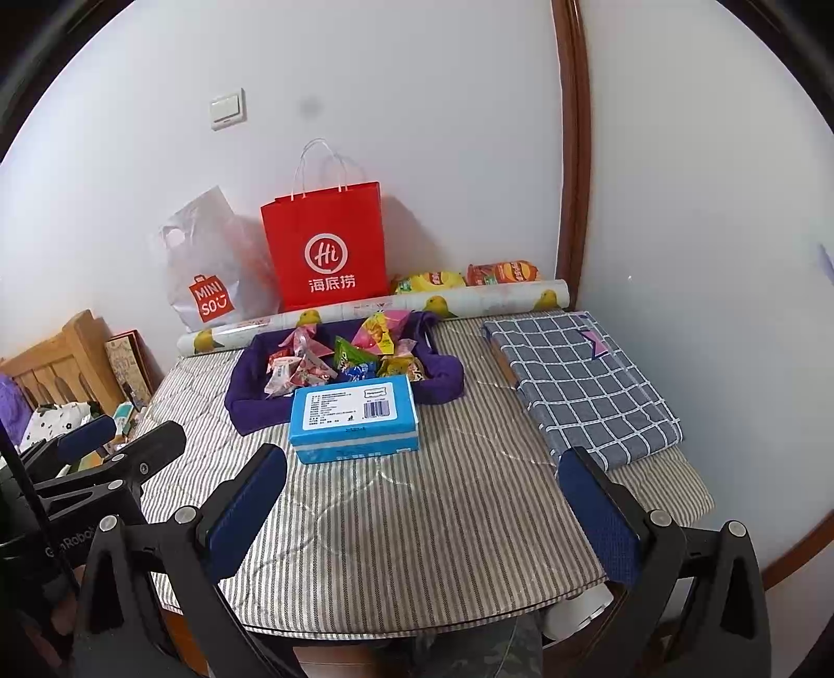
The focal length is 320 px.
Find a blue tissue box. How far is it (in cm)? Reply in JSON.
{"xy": [352, 420], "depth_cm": 36.4}
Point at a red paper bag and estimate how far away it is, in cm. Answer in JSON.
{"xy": [326, 241], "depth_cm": 56.2}
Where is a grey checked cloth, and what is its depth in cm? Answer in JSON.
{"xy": [583, 391], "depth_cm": 43.2}
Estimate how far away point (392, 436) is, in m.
0.371
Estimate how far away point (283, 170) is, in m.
0.570
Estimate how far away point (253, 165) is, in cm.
54.6
